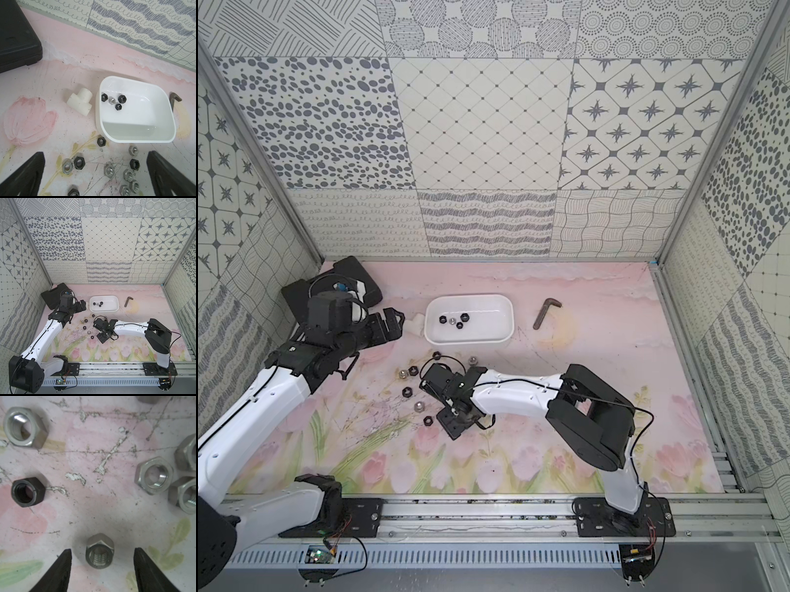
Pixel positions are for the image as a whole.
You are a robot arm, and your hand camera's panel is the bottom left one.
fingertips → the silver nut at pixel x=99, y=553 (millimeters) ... 6
